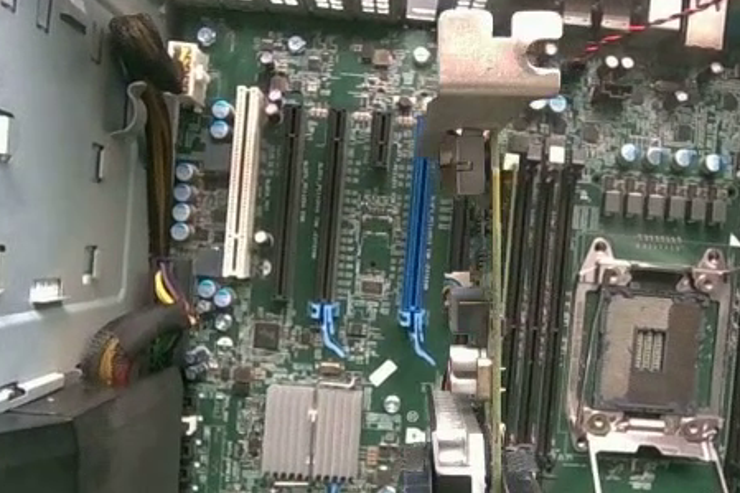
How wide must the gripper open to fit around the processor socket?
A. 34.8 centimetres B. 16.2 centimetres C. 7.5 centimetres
C
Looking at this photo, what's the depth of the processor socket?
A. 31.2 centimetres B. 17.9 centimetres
A
